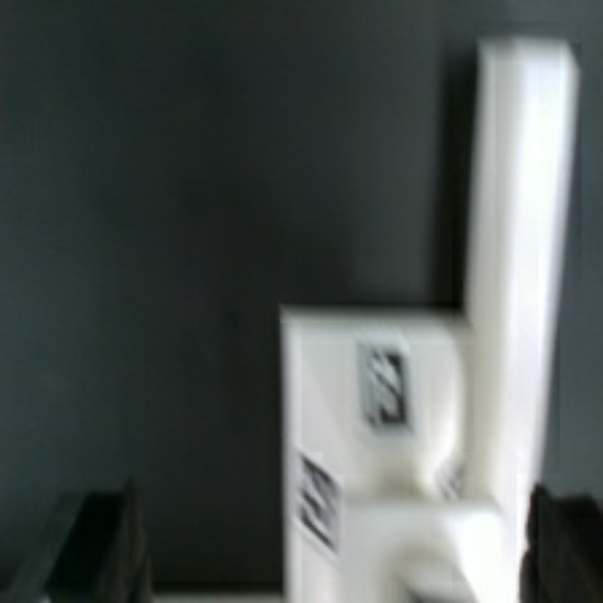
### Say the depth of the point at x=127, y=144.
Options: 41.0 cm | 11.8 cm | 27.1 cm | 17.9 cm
17.9 cm

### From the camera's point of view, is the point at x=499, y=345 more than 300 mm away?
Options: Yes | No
No

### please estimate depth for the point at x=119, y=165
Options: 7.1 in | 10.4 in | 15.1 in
7.1 in

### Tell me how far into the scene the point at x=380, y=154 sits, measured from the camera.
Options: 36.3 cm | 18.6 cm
18.6 cm

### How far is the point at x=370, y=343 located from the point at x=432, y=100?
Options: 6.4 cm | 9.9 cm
6.4 cm

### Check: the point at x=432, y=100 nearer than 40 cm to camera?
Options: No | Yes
Yes

